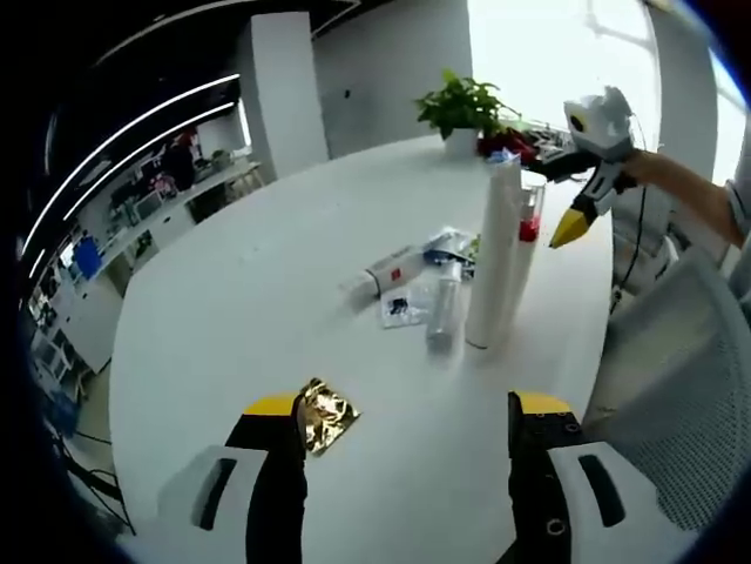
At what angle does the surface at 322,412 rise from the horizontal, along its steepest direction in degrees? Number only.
0
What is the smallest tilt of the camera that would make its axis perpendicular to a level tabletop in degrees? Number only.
51
